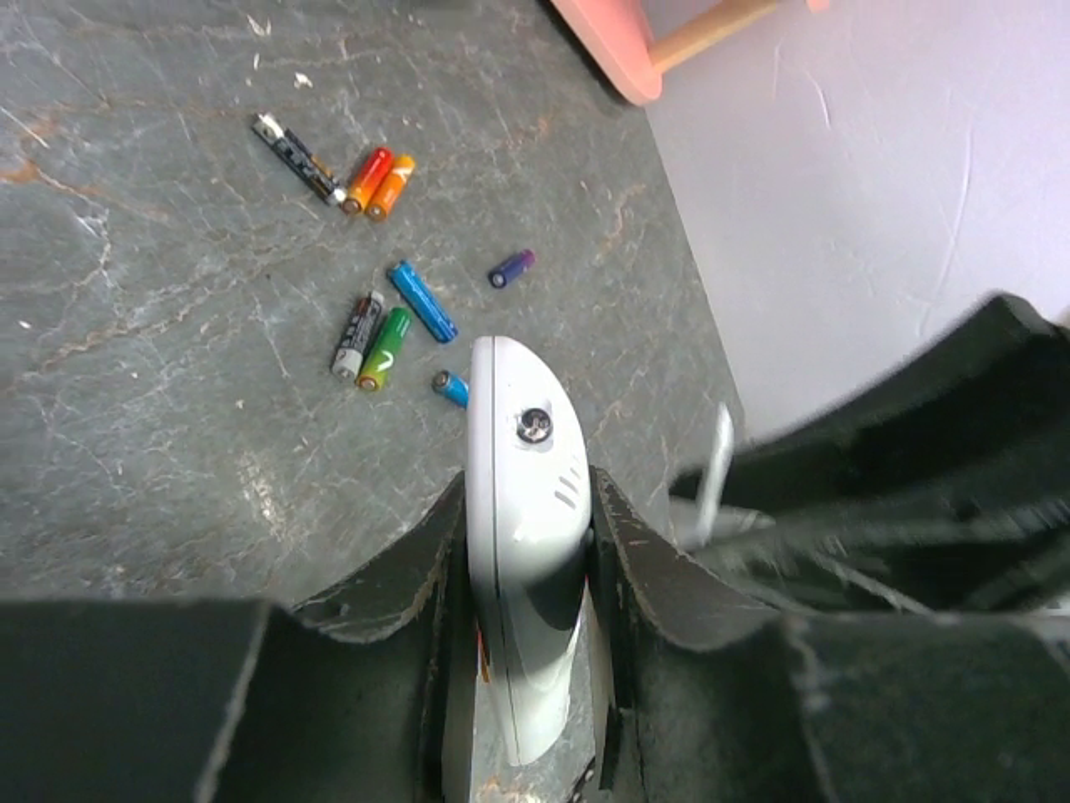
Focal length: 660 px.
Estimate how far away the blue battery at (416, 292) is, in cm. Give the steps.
Actual size ≈ 4.2 cm
Edges: (396, 266), (452, 339)
Size in the image = √((452 - 396)² + (339 - 266)²) = 92 px
Distance from the camera = focal length × actual size / size in the image = 660 × 4.2 / 92 = 30.1 cm
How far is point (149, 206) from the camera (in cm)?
21.1
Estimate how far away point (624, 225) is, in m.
0.568
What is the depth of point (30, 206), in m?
0.183
